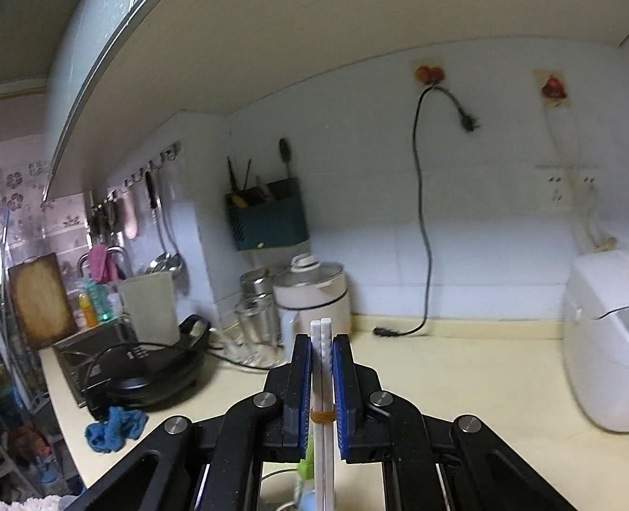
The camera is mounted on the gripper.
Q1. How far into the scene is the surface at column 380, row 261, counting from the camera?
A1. Approximately 26.5 in

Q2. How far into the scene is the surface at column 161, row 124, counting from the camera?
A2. Approximately 28.1 in

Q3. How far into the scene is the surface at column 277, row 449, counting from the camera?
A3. Approximately 2.5 in

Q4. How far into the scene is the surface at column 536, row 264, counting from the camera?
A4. Approximately 18.8 in

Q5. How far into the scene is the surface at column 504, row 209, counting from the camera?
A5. Approximately 19.5 in

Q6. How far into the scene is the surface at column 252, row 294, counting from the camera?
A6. Approximately 28.0 in

